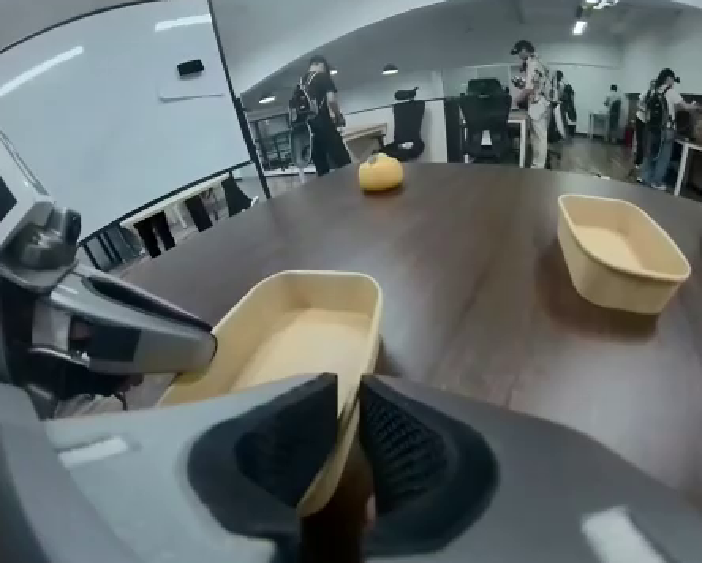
The distance between the camera and the surface at (416, 304) comes out to 21.2 centimetres.
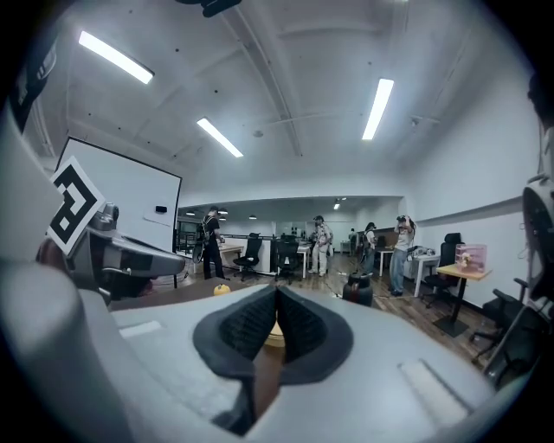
The distance between the camera and the surface at (344, 263) comes out to 475.4 centimetres.
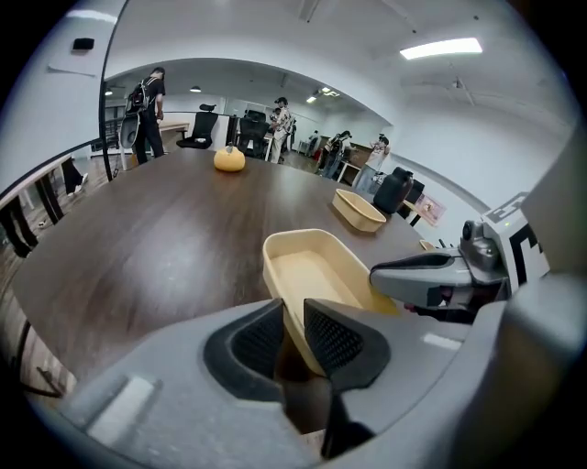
The distance between the camera and the surface at (205, 121) comes out to 186.1 centimetres.
